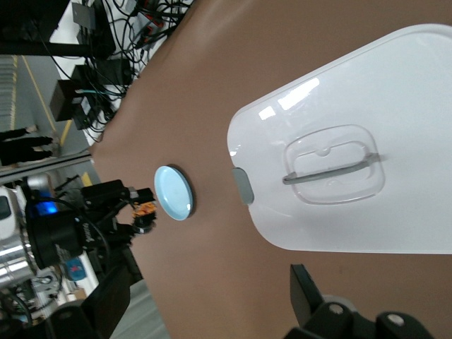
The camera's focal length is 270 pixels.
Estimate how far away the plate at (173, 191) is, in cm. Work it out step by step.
Physical span: about 18.5 cm
Opposite edges: (165, 166), (182, 219)
Apparent span = sqrt((182 - 165)^2 + (219 - 166)^2) = 56 px
Depth = focal length * physical span / apparent span = 270 * 18.5 / 56 = 89.2 cm
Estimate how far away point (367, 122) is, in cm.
30.5
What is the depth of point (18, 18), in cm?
82.1
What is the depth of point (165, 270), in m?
1.106
